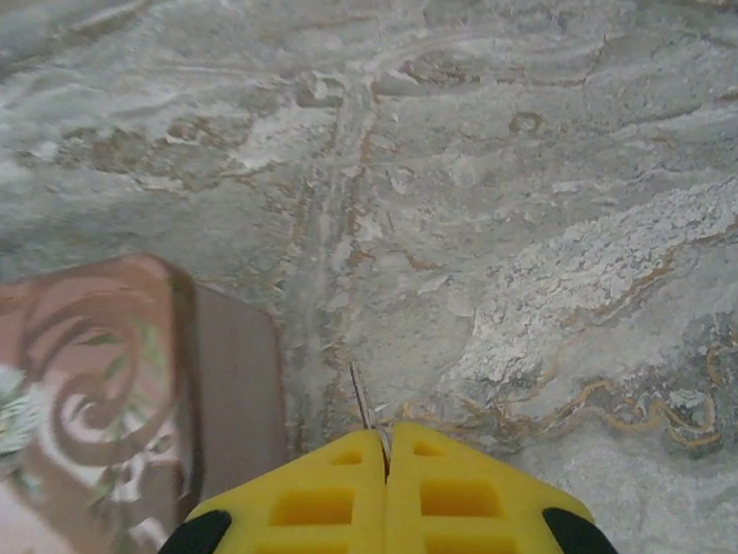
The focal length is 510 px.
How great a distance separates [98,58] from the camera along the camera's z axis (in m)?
0.30

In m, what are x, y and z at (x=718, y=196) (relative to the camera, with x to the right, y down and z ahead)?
(0.144, -0.033, 0.201)

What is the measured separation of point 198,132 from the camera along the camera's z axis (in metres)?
0.27

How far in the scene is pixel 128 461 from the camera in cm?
14.1

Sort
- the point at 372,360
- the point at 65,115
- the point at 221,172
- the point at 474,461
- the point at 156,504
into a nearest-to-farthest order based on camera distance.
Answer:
1. the point at 474,461
2. the point at 156,504
3. the point at 372,360
4. the point at 221,172
5. the point at 65,115

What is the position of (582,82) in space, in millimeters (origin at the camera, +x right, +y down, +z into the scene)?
(99, -90, 227)

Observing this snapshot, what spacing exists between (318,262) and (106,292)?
3.89 inches

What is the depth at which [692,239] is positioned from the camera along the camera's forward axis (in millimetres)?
200

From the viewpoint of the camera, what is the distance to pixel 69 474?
5.67 inches

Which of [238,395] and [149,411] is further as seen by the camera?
[238,395]

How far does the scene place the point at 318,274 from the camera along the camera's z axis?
23.4 cm

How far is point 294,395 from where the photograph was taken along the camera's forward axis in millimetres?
223

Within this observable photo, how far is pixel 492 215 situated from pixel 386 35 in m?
0.11

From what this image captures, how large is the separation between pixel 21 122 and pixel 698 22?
1.212 ft

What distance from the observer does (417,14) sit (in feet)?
0.84

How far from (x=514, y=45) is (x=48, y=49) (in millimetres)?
283

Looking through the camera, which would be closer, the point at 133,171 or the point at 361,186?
the point at 361,186

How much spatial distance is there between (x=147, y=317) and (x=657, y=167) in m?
0.21

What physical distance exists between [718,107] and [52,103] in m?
0.35

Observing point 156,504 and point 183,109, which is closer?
point 156,504

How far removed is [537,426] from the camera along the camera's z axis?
0.20 m

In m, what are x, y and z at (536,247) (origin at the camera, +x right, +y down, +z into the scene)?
(0.072, -0.013, 0.214)

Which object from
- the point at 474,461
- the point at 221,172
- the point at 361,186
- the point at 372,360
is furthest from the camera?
the point at 221,172
